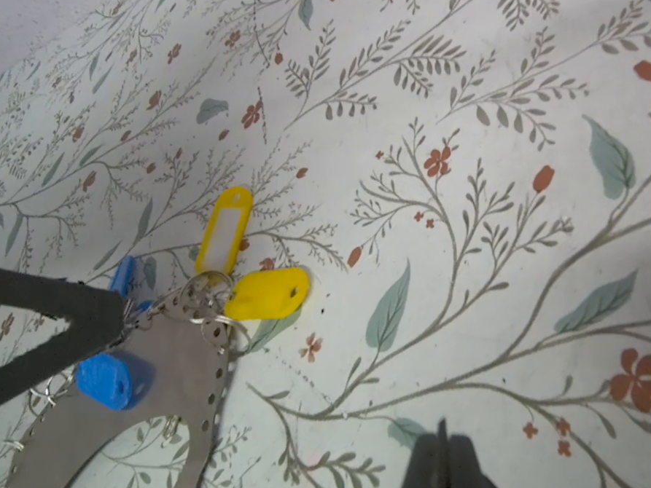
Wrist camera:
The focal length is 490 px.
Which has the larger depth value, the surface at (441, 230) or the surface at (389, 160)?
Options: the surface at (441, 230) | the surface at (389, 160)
the surface at (389, 160)

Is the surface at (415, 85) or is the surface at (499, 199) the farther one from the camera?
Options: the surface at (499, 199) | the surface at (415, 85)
the surface at (415, 85)

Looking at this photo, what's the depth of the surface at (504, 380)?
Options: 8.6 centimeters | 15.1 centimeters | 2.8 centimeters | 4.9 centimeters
15.1 centimeters

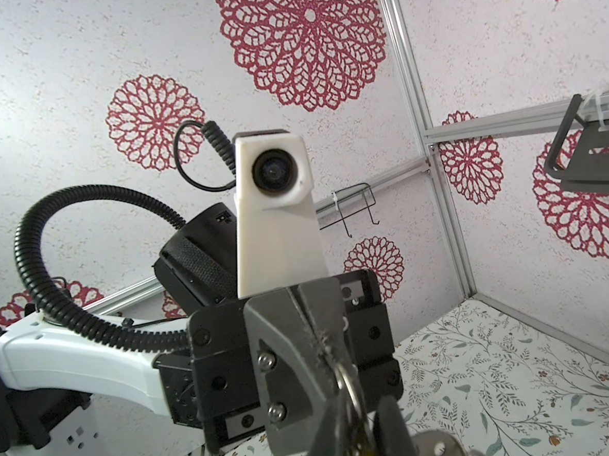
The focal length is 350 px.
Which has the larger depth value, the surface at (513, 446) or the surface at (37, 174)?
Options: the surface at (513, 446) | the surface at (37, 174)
the surface at (37, 174)

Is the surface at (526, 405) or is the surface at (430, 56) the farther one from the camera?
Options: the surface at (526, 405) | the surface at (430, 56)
the surface at (430, 56)

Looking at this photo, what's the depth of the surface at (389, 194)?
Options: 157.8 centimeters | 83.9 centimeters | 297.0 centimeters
83.9 centimeters

